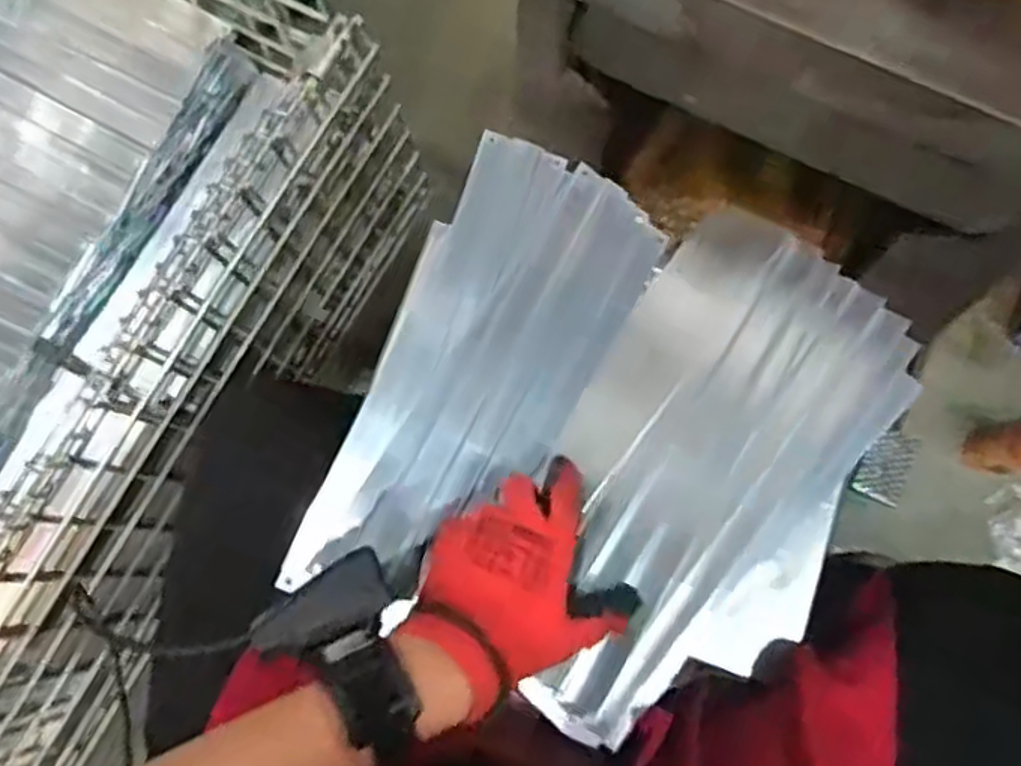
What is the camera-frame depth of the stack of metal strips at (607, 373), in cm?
57.3
